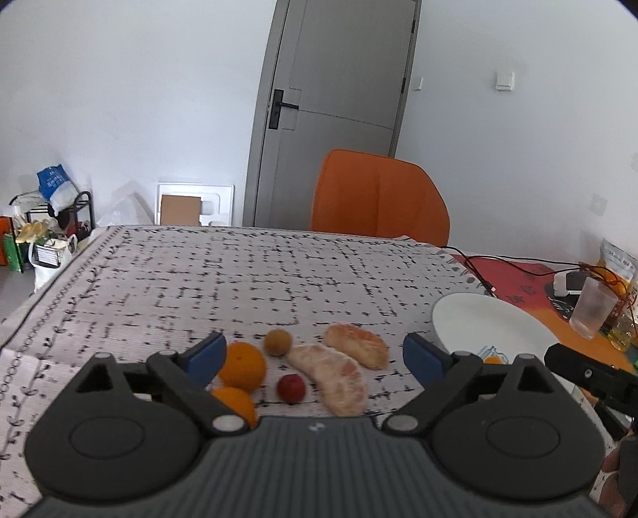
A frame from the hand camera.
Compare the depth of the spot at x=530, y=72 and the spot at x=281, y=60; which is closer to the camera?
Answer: the spot at x=530, y=72
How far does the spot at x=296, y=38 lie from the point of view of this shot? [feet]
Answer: 4.3 ft
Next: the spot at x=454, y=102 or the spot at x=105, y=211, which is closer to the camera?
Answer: the spot at x=454, y=102
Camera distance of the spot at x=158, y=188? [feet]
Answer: 5.0 ft
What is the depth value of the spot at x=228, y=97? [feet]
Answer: 4.6 ft
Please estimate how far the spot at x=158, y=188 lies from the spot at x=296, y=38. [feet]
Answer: 3.8 ft
